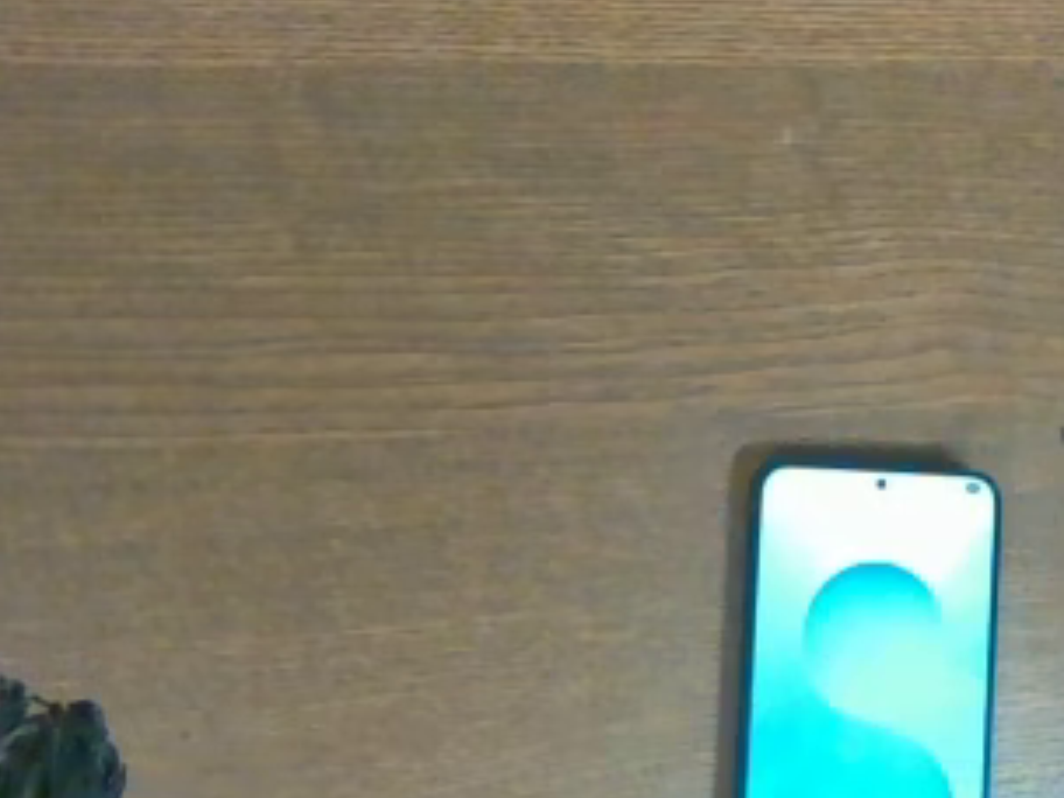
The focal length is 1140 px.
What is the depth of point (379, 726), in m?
0.312
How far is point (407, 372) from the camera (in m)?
0.320
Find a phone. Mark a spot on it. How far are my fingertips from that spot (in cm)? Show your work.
Where the fingertips would meet: pixel (652, 789), depth ≈ 9.5 cm
Phone: pixel (876, 540), depth ≈ 33.3 cm
Ahead = object depth - fingertip depth = 33.3 - 9.5 = 23.8 cm
Right of the fingertips ≈ 6.3 cm
Down from the fingertips ≈ 1.1 cm
Distance = sqrt(ahead^2 + right^2 + down^2) = sqrt(23.8^2 + 6.3^2 + 1.1^2) = 24.6 cm
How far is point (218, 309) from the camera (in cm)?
31.1
